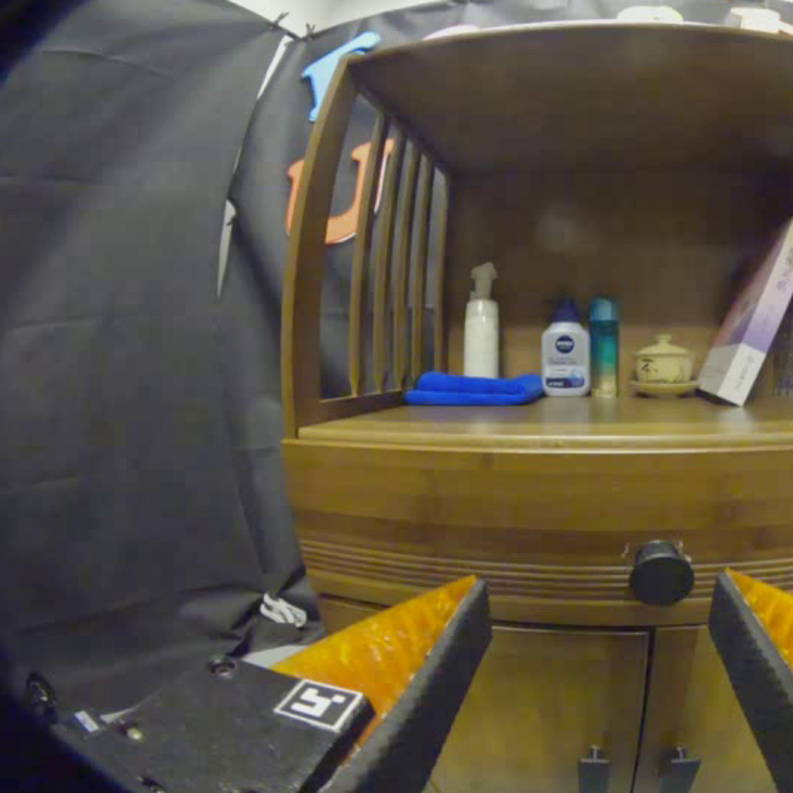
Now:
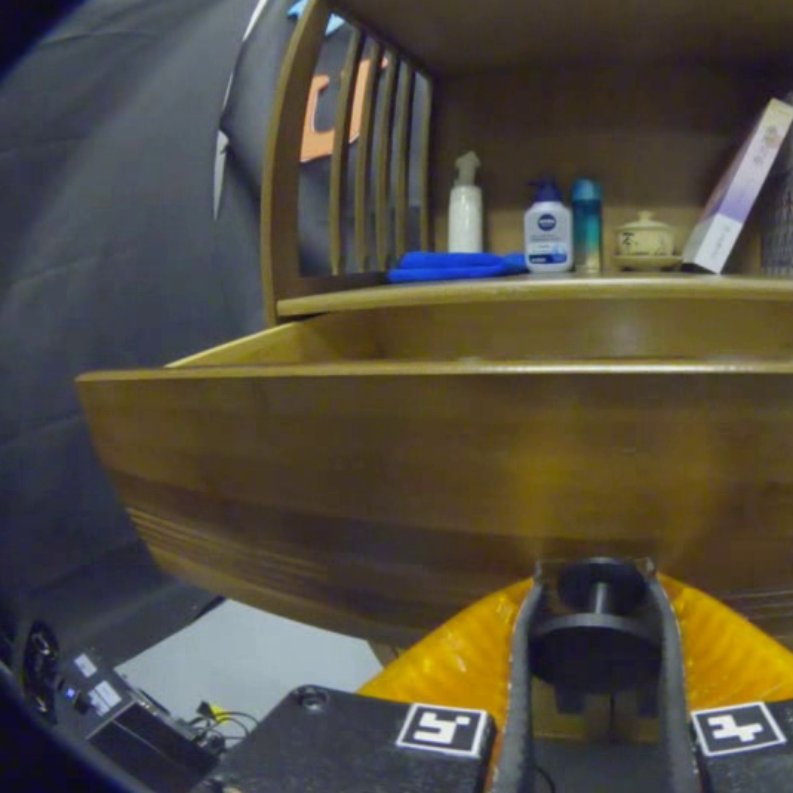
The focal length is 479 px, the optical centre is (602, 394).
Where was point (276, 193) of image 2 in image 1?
[298, 304]
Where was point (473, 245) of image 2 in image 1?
[489, 364]
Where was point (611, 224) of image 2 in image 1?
[628, 347]
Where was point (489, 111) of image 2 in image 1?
[506, 214]
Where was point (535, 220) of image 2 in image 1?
[553, 341]
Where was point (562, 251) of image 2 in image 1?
[579, 375]
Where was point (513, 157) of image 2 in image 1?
[529, 267]
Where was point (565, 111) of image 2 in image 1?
[583, 221]
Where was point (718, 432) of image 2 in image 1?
out of view
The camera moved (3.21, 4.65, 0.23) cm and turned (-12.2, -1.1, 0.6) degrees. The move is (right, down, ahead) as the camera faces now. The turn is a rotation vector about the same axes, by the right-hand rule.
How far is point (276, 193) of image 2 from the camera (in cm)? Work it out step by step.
Same point in image 1: (298, 304)
Lens distortion: too large to triangulate
Depth ≈ 27.1 cm
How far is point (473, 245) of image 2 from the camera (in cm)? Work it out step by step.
Same point in image 1: (489, 364)
Lens distortion: too large to triangulate
Depth ≈ 56.0 cm
